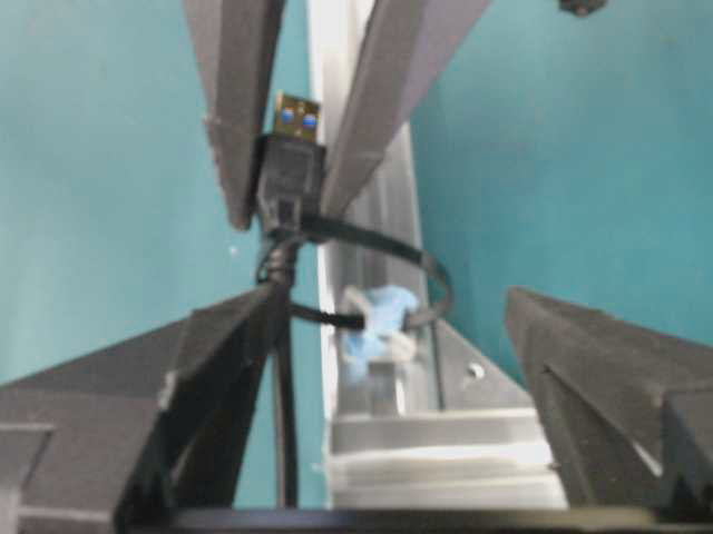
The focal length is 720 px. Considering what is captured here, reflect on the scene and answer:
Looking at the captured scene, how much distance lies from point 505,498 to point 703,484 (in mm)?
120

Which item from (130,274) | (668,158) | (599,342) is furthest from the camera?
(668,158)

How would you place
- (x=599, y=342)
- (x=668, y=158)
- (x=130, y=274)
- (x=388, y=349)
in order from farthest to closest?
(x=668, y=158), (x=130, y=274), (x=388, y=349), (x=599, y=342)

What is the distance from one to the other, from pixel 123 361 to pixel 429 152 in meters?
0.195

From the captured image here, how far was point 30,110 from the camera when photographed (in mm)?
265

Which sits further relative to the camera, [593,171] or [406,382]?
[593,171]

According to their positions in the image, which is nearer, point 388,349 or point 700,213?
point 388,349

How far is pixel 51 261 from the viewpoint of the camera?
0.239 m

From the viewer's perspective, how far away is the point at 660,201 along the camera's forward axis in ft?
0.870

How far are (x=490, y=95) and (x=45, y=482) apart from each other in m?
0.248

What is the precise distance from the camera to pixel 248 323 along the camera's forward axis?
11.9 centimetres

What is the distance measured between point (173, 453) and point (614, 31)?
28.3 centimetres

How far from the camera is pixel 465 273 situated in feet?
0.812

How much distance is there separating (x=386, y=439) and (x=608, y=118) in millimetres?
164

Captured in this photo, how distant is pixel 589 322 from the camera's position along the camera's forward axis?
4.58 inches

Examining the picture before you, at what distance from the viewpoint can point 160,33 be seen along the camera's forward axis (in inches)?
11.23

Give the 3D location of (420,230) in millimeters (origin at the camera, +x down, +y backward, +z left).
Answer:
(-16, -254, -24)

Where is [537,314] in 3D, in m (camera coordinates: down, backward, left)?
(0.007, -0.128, -0.033)

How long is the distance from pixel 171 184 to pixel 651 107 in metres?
0.187

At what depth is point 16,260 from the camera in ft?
0.781

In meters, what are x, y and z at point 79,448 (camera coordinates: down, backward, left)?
(0.017, -0.069, 0.026)

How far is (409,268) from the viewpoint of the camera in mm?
214

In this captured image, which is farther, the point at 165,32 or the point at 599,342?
the point at 165,32
